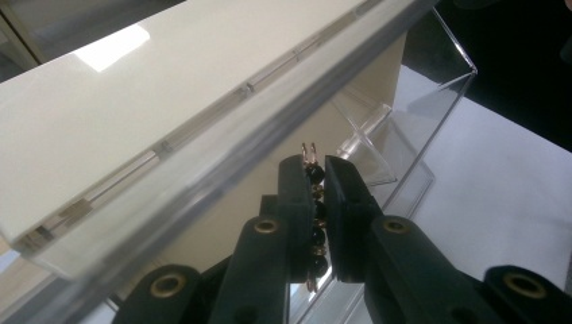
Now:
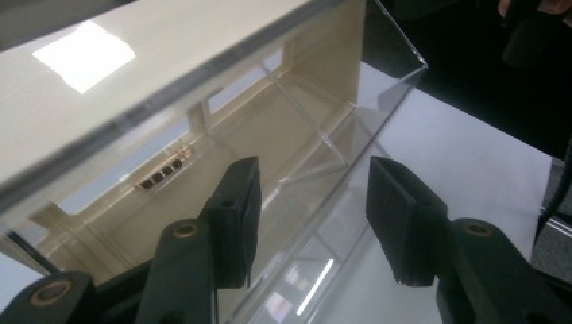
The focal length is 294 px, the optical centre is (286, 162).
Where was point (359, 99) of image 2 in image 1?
[395, 102]
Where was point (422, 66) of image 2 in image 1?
[472, 72]
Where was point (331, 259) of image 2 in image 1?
hidden
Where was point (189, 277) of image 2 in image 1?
on the gripper
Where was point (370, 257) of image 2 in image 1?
hidden
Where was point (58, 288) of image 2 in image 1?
on the gripper
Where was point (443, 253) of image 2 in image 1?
on the gripper
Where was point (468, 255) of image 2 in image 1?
on the gripper
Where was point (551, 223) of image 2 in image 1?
out of view
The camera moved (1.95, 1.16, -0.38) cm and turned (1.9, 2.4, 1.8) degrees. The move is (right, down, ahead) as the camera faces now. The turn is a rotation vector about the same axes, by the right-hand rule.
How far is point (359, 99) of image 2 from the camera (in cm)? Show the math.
Same point in image 1: (395, 102)
Lens distortion: small
Corrected for the turn = (395, 102) rotated by (-1.9, -2.4, -1.8) degrees = (379, 110)
Disparity in x = 379 − 359 = 20 px
Pixels from centre = 379 − 286 = 93 px
Depth = (focal length × move right − pixels from centre × move ahead) / disparity = (294 × 1.95 − 93 × (-0.38)) / 20 = (573.3 − (-35.34)) / 20 = 608.64 / 20 = 30.4 cm
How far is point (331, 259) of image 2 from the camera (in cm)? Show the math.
Same point in image 1: hidden, so can't triangulate
Depth by eye ≈ 34.1 cm
